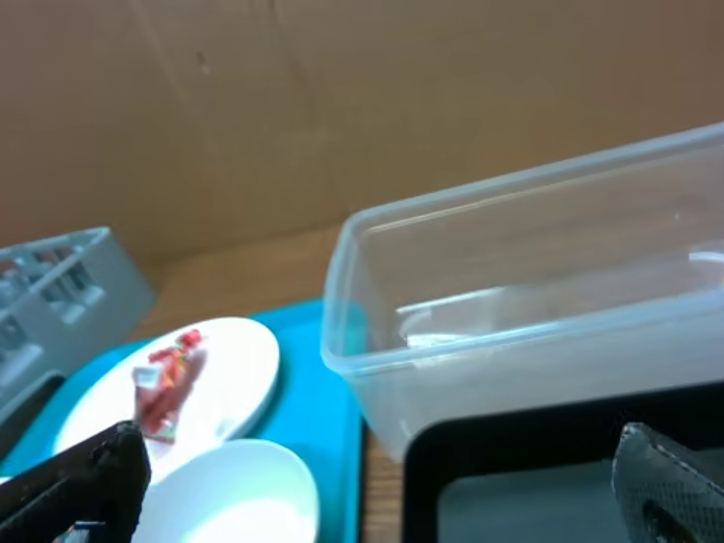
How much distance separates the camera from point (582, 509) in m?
0.25

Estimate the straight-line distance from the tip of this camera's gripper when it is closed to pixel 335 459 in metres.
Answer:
0.25

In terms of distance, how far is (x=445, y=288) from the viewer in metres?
0.43

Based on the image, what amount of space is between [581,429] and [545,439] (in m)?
0.02

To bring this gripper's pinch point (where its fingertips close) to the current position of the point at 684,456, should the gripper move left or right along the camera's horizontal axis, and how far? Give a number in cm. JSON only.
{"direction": "right", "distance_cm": 4.8}

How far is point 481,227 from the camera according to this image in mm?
400

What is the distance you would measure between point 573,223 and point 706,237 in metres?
0.11

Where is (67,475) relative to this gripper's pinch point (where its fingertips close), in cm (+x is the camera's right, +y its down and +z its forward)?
(-4.7, -0.4, -2.1)

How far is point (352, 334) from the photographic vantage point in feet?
1.04

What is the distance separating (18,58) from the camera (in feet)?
1.90

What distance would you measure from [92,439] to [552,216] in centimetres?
37.3

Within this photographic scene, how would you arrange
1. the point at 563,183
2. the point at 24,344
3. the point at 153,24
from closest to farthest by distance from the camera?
the point at 563,183 < the point at 24,344 < the point at 153,24

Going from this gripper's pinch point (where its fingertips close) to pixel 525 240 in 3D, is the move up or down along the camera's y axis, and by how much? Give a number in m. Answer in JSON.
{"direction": "up", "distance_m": 0.060}

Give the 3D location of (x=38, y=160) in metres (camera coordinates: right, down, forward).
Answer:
(-0.426, -0.147, 0.655)

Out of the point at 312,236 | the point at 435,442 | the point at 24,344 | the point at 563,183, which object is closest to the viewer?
the point at 435,442

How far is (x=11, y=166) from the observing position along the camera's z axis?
0.67m

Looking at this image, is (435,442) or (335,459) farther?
(335,459)

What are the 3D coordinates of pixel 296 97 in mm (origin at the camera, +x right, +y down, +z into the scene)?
(-75, -203, 570)

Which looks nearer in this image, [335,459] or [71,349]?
[335,459]

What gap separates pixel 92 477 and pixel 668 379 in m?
0.27

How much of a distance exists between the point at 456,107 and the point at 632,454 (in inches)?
20.58

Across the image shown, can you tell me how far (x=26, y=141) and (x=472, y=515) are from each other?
0.69 meters

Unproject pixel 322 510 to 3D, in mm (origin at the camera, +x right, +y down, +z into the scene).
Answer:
(-24, 144, 296)

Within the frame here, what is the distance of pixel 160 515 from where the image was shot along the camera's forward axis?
28.3cm

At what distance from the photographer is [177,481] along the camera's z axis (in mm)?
293

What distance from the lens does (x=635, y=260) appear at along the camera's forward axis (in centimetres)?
40.1

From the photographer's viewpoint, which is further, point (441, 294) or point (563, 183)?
point (441, 294)
